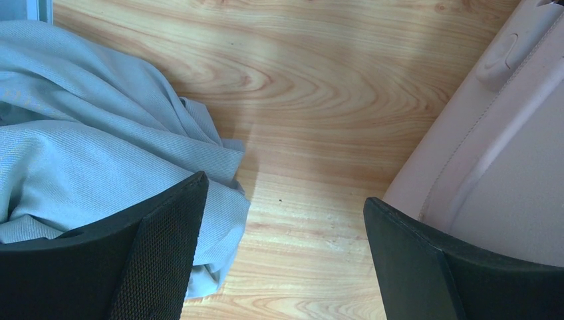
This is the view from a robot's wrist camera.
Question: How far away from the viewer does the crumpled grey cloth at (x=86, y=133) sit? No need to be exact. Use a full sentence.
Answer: Along the camera's viewing axis, the crumpled grey cloth at (x=86, y=133) is 15 cm out.

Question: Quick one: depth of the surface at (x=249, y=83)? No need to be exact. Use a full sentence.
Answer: The surface at (x=249, y=83) sits 22 cm from the camera.

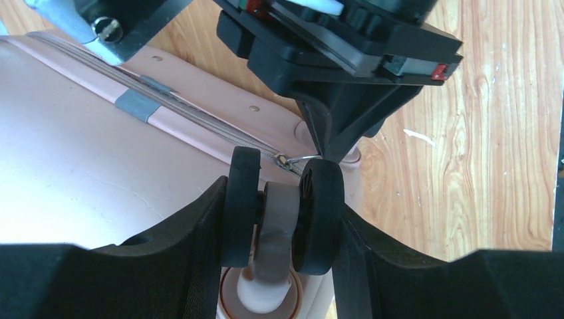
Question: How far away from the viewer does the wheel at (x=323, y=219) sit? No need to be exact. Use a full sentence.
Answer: Along the camera's viewing axis, the wheel at (x=323, y=219) is 11 cm out.

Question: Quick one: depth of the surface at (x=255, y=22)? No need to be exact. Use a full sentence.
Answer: The surface at (x=255, y=22) sits 10 cm from the camera.

